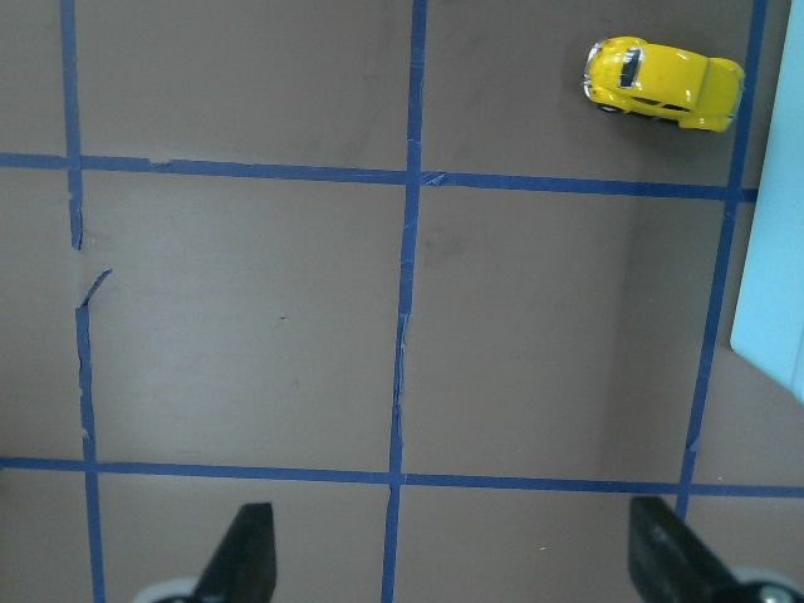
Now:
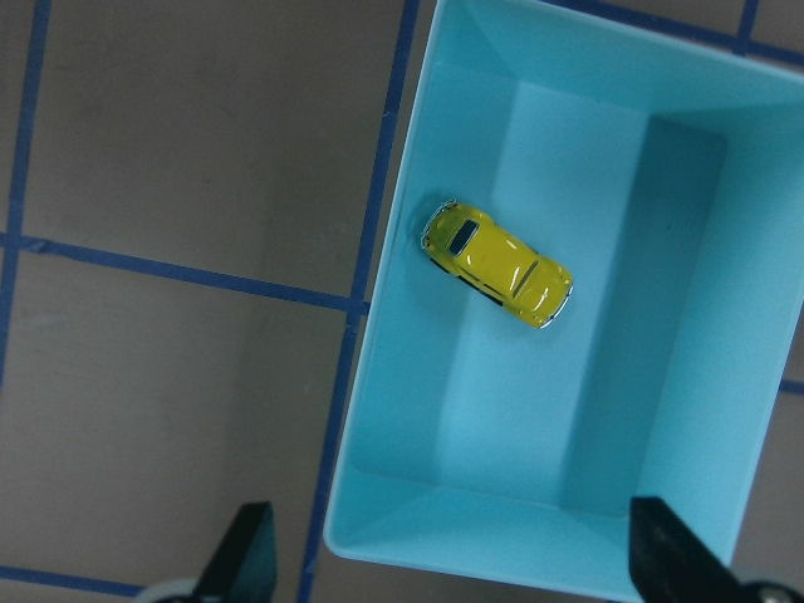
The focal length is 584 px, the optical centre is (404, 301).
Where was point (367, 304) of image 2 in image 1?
[749, 191]
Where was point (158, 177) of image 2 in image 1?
[543, 96]
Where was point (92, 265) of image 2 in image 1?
[486, 190]
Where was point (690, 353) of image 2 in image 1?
out of view
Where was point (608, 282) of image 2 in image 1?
out of view
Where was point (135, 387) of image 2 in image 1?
[530, 299]
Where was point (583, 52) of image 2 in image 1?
out of view
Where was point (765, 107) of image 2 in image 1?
out of view
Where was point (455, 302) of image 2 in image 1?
out of view
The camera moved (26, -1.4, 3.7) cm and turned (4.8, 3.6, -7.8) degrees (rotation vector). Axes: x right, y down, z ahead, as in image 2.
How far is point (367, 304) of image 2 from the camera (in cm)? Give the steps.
Match in image 1: (749, 191)
Lens distortion: small
With the camera's turn undone = (749, 191) rotated by (-4.8, -3.6, 7.8) degrees = (706, 287)
Disparity in x = 706 - 367 = 339 px
Pixels from centre = 706 - 404 = 302 px
Depth = (focal length · move right - pixels from centre · move ahead) / disparity = (584 · 26 - 302 · 3.7) / 339 = (15184 - 1117.4) / 339 = 14066.6 / 339 = 41.5 cm
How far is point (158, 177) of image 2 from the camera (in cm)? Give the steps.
Match in image 1: (543, 96)
Lens distortion: small
With the camera's turn undone = (543, 96) rotated by (-4.8, -3.6, 7.8) degrees = (524, 169)
Disparity in x = 524 - 158 = 366 px
Pixels from centre = 524 - 404 = 120 px
Depth = (focal length · move right - pixels from centre · move ahead) / disparity = (584 · 26 - 120 · 3.7) / 366 = (15184 - 444) / 366 = 14740 / 366 = 40.3 cm
